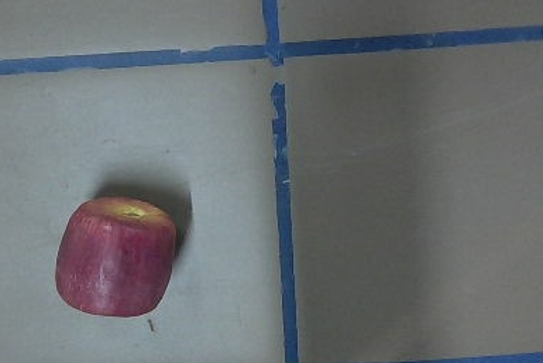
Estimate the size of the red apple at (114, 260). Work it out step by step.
Physical span ~ 7.8 cm
Opposite edges: (104, 314), (127, 198)
Apparent span = sqrt((127 - 104)**2 + (314 - 198)**2) = 118 px
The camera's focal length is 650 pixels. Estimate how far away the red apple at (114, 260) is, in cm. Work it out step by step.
Depth = focal length * physical span / apparent span = 650 * 7.8 / 118 = 43.0 cm
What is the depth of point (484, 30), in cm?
43.2
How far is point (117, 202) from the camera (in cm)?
43.7
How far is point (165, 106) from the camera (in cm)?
44.6
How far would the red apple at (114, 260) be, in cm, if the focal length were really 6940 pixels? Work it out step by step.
Depth = focal length * physical span / apparent span = 6940 * 7.8 / 118 = 458.7 cm
